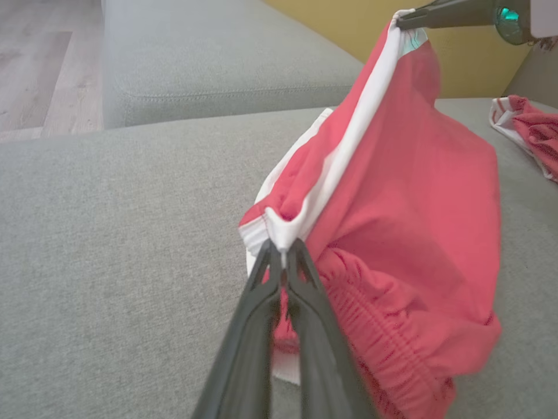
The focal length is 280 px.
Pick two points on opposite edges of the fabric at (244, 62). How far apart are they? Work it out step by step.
Actual size ≈ 53.5 cm
Edge pixels: (104, 64), (358, 61)
Apparent size = √((358 − 104)² + (64 − 61)²) = 254 px
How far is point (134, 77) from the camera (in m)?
0.46
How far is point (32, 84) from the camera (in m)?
1.14
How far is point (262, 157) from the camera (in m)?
0.27
